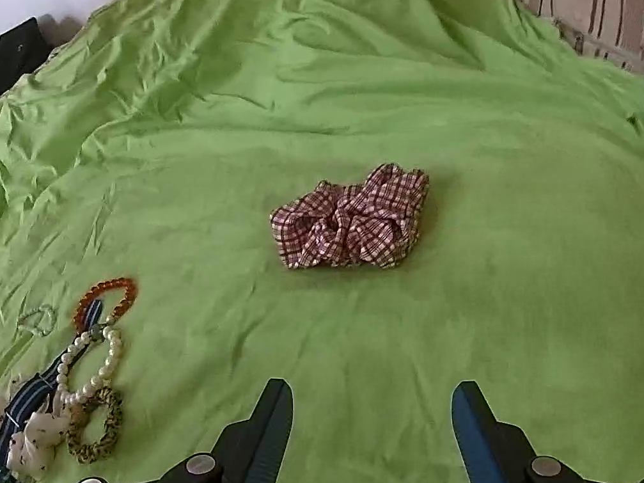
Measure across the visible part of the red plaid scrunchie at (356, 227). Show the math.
Actual size ≈ 8.9 cm
Opposite edges: (270, 217), (420, 215)
Size in pixels = sqrt((420 - 270)^2 + (217 - 215)^2) = 150 px
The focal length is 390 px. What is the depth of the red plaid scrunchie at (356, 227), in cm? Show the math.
Distance from the camera = focal length * actual size / size in pixels = 390 * 8.9 / 150 = 23.1 cm
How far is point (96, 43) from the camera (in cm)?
35.4
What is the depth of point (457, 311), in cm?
19.9
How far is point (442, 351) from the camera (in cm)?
19.0
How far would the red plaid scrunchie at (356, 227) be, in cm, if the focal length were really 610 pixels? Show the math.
Distance from the camera = focal length * actual size / size in pixels = 610 * 8.9 / 150 = 36.2 cm
